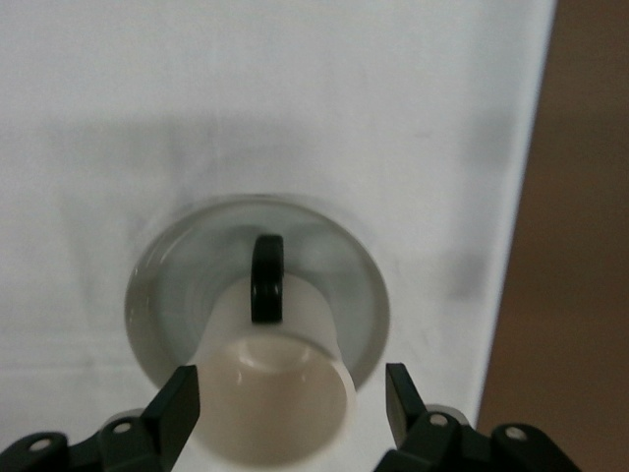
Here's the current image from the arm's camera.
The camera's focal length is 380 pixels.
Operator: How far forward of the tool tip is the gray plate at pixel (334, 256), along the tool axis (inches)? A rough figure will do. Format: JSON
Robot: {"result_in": 4}
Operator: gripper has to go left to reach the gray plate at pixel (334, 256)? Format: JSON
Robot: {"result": false}
